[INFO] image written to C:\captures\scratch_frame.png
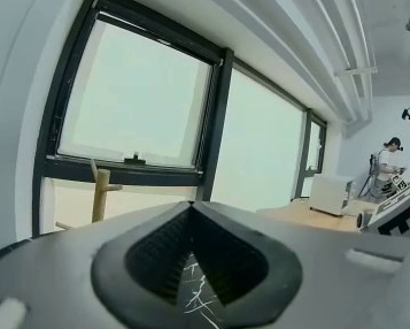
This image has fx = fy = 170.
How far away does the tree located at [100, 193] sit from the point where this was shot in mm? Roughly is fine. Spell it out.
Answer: two hundred seventy millimetres
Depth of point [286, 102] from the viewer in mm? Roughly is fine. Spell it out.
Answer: one thousand eight hundred six millimetres
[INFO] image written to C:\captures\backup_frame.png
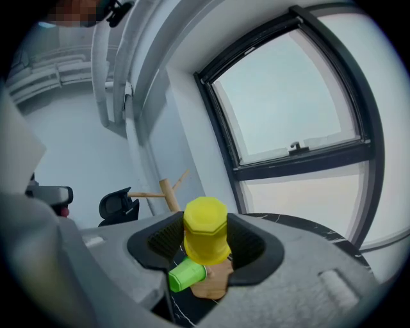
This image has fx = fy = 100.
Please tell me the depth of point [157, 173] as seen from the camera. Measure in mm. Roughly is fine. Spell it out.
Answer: one thousand one hundred twenty-one millimetres
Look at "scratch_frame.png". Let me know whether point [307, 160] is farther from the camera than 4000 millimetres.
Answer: no
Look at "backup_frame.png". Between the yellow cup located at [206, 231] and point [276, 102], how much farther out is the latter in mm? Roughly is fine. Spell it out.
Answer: three hundred sixty-three millimetres
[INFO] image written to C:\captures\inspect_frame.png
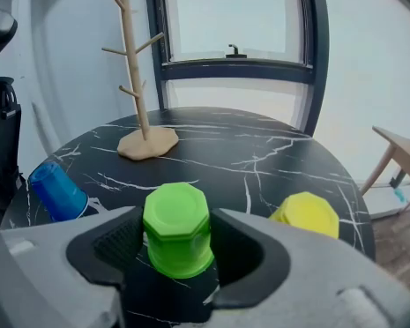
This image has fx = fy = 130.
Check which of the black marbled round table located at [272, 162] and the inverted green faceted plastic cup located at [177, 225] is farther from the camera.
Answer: the black marbled round table
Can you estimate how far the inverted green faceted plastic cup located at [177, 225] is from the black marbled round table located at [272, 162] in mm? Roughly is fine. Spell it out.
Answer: two hundred thirty millimetres
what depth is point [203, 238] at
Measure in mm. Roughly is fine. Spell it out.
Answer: one hundred seven millimetres
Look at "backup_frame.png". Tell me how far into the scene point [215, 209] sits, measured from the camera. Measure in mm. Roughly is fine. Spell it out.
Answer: one hundred five millimetres
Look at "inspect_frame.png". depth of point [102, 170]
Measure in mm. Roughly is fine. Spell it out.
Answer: two hundred twenty-six millimetres
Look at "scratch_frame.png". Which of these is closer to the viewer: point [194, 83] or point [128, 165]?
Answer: point [128, 165]
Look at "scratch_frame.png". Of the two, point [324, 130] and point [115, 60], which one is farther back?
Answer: point [324, 130]
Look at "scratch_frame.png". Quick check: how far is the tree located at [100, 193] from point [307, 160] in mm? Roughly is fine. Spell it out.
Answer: two thousand five hundred eighty-five millimetres
